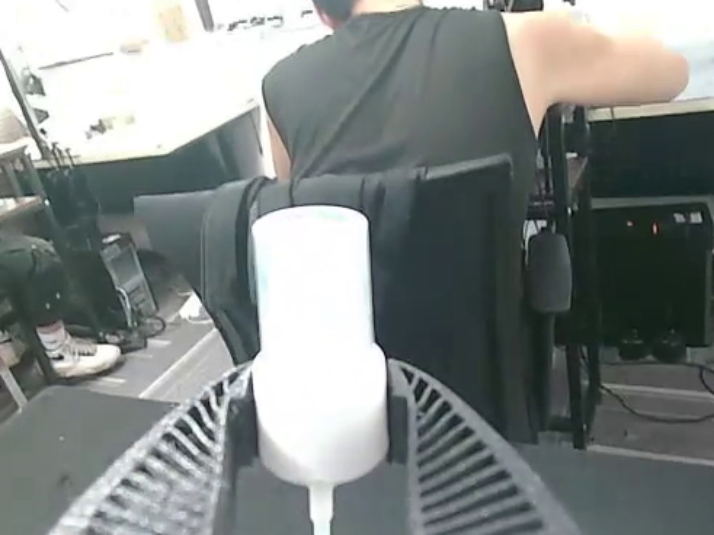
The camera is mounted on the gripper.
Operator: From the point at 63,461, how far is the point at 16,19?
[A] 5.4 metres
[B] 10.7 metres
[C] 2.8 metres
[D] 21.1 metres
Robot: C
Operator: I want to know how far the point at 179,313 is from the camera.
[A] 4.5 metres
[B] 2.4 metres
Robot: B
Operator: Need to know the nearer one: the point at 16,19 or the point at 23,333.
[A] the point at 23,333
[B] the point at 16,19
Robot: A
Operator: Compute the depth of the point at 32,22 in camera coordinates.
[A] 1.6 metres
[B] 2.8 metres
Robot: B
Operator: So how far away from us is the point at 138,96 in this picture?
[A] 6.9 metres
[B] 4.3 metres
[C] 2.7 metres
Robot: C
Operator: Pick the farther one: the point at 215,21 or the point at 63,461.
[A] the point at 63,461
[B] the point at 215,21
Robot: B
